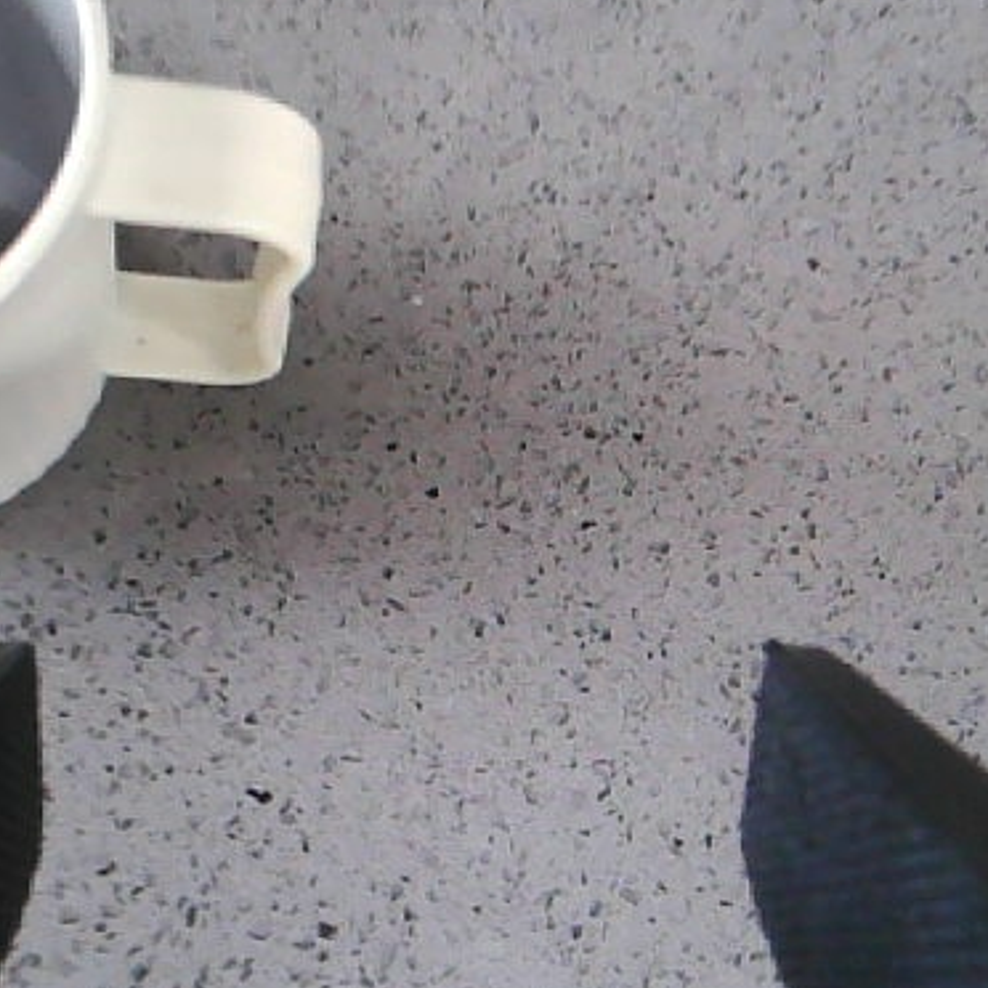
The handle at (211, 160) is out of line with the gripper, and to fix that it must be moved in the image to the right.
best vertical move in the frame to get away from the handle at (211, 160): down
